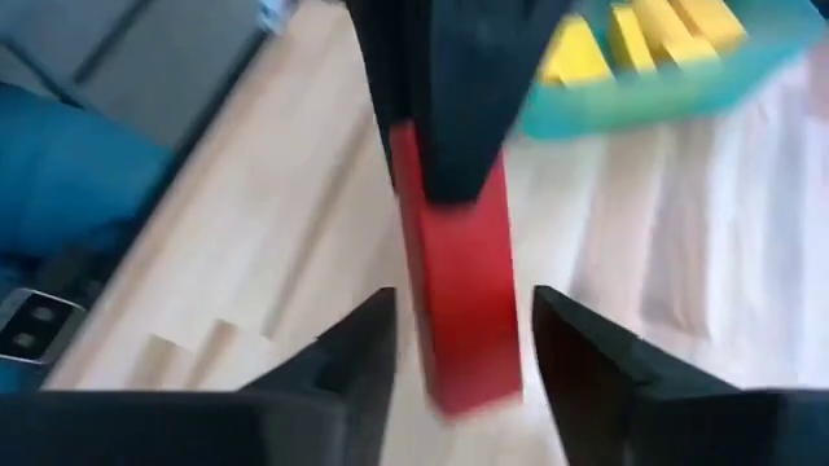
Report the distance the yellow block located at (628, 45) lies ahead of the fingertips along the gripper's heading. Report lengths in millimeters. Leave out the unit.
253
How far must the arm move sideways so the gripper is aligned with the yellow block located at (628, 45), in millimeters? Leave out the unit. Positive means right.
+148
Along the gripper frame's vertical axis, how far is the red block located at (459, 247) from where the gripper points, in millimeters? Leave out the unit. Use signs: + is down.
-20
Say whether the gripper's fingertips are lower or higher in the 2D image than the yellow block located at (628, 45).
lower
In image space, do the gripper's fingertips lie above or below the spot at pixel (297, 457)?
above
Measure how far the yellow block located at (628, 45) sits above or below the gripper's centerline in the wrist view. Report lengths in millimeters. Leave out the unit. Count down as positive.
-80
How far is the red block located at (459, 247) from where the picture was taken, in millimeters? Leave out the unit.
94
